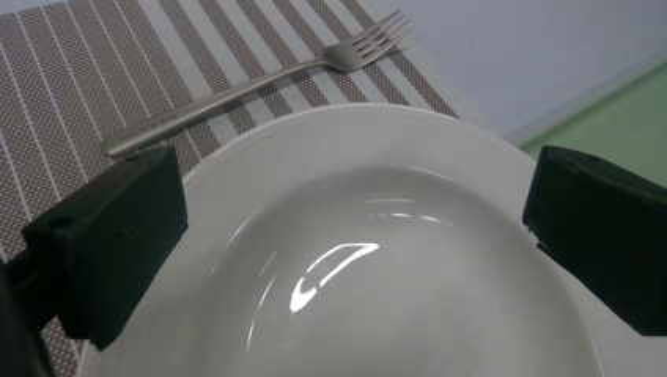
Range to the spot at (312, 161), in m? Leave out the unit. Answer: 0.152
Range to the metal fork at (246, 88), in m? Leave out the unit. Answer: 0.191
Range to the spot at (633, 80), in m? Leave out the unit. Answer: 0.253
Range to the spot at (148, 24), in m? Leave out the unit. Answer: 0.205
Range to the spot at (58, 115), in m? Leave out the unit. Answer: 0.169
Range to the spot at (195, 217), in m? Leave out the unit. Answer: 0.128
